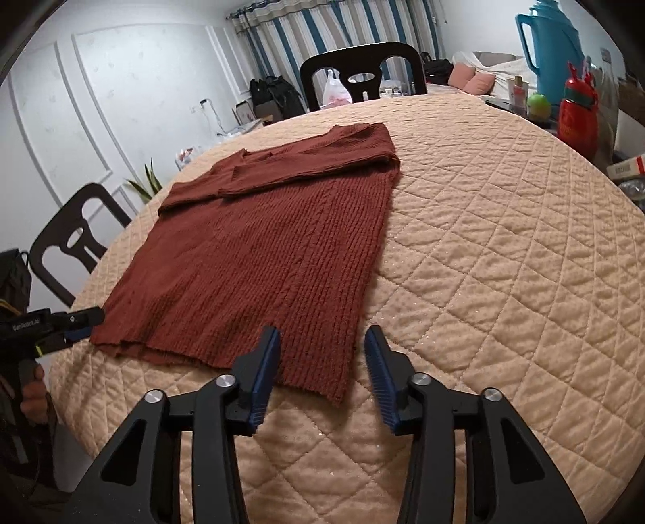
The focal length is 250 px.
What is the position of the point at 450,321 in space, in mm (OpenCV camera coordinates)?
(68, 26, 115)

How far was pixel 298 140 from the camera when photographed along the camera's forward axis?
0.383 metres

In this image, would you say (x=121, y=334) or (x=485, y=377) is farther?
(x=121, y=334)

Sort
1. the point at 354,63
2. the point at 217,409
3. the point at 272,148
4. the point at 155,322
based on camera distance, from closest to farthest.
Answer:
the point at 217,409
the point at 155,322
the point at 272,148
the point at 354,63

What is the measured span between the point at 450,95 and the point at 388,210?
553 mm

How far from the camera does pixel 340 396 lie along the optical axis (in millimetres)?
103

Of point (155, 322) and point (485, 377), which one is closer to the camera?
point (485, 377)

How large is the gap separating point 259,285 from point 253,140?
492 millimetres

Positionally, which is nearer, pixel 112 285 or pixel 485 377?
pixel 485 377

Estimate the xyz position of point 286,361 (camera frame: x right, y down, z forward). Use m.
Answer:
(-0.018, 0.047, 0.122)

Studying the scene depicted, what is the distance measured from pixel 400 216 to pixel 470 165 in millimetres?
118

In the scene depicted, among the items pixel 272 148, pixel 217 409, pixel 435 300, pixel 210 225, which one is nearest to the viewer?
pixel 217 409

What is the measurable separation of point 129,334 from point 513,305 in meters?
0.285

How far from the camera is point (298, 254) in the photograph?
6.91 inches

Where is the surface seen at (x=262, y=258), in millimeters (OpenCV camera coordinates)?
(-44, -9, 186)

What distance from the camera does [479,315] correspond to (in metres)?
0.110

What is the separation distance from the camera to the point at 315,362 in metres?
0.117

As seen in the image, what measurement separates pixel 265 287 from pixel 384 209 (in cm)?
10.4

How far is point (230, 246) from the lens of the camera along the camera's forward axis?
20.8 cm

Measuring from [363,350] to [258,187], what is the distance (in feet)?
0.714

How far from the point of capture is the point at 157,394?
0.061 m

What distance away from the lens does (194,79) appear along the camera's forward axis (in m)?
1.862

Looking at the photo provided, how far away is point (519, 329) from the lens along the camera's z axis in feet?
0.315
